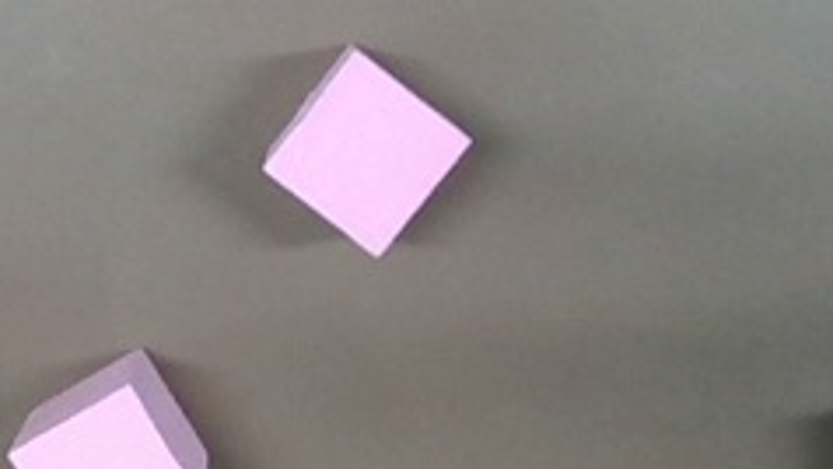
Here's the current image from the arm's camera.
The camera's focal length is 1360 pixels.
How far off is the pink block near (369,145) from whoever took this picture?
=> 53.7 centimetres
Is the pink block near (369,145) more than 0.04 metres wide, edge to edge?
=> yep
